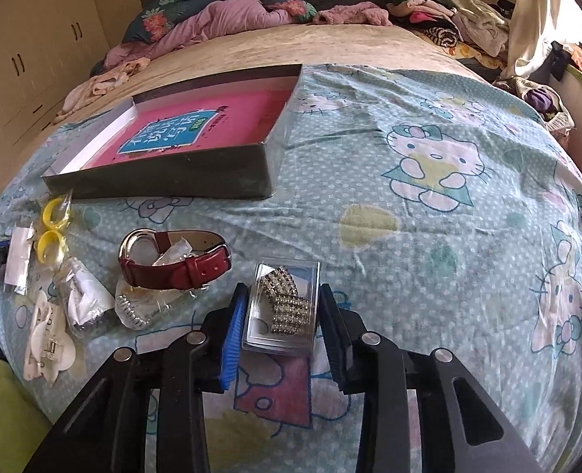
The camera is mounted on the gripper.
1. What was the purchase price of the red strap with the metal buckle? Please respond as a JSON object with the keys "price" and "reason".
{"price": null, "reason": "The photo does not show what the strap cost."}
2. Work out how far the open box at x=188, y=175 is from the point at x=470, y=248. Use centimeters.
18.9
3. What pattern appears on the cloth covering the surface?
The cloth is printed with cartoon cat characters and dots on a pale blue background.
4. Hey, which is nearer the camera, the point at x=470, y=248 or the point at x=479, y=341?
point at x=479, y=341
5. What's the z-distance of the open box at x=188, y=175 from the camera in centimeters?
15.6
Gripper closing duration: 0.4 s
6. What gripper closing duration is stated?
The stated duration is 0.4 s.
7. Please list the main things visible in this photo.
The photo shows an open box, a red buckled strap, a small case with a sparkling item, a yellow-handled item, small wrapped items, a patterned cloth, piles of fabric and black gripper fingers.
